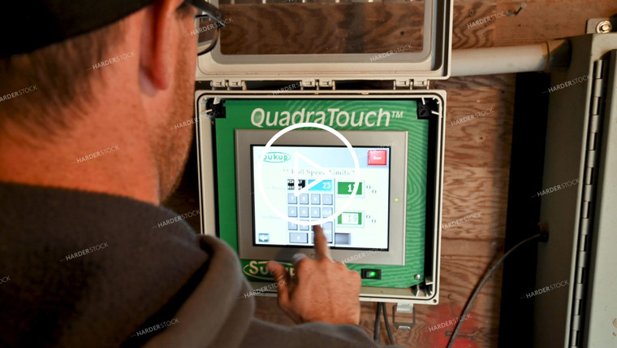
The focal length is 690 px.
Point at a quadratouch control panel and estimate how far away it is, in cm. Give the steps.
Pixel: (326, 184)
Opposite edges: (200, 147), (438, 215)
Size in the image = √((438 − 200)² + (215 − 147)²) = 248 px
Real size ≈ 32.2 cm
Depth = focal length × real size / size in the image = 690 × 32.2 / 248 = 89.6 cm
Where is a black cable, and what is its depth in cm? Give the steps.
Pixel: (387, 324)
Opposite edges: (382, 302), (392, 345)
Size in the image = √((392 − 382)² + (345 − 302)²) = 44 px
Real size ≈ 6.3 cm
Depth = focal length × real size / size in the image = 690 × 6.3 / 44 = 98.8 cm
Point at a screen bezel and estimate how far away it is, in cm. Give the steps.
Pixel: (327, 141)
Opposite edges: (236, 188), (405, 194)
Size in the image = √((405 − 236)² + (194 − 188)²) = 169 px
Real size ≈ 22.0 cm
Depth = focal length × real size / size in the image = 690 × 22.0 / 169 = 89.8 cm
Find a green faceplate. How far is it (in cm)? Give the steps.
Pixel: (329, 117)
Opposite edges: (215, 130), (424, 197)
Size in the image = √((424 − 215)² + (197 − 130)²) = 219 px
Real size ≈ 28.4 cm
Depth = focal length × real size / size in the image = 690 × 28.4 / 219 = 89.5 cm
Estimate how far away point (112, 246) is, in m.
0.48
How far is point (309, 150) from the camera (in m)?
0.88
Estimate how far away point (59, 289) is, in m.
0.48
